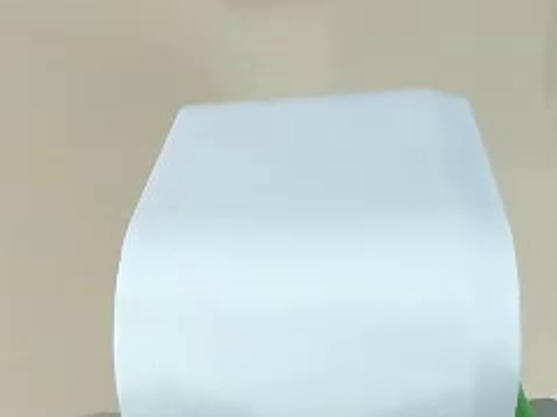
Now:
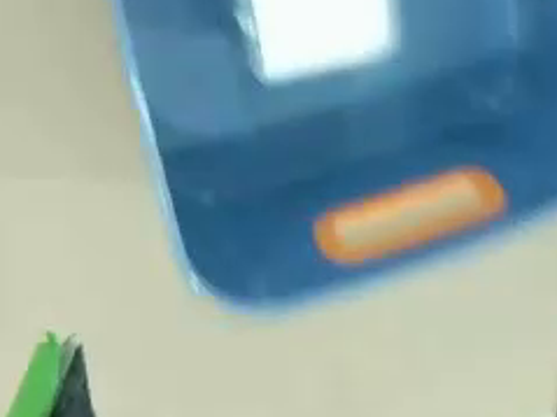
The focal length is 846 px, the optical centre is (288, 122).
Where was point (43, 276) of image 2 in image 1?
[415, 13]
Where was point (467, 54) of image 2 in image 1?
out of view
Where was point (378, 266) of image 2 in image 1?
out of view
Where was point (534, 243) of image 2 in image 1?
out of view
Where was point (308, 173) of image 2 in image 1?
out of view
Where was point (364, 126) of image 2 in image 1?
out of view
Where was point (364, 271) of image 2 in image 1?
out of view
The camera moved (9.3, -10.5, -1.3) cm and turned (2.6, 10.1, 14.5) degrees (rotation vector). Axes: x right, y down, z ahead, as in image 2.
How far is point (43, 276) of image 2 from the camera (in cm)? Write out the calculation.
Same point in image 1: (415, 13)
Lens distortion: too large to triangulate
Depth by eye ≈ 37.3 cm
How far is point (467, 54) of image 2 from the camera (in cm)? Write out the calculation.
Same point in image 1: out of view, so can't triangulate
Depth by eye ≈ 40.0 cm
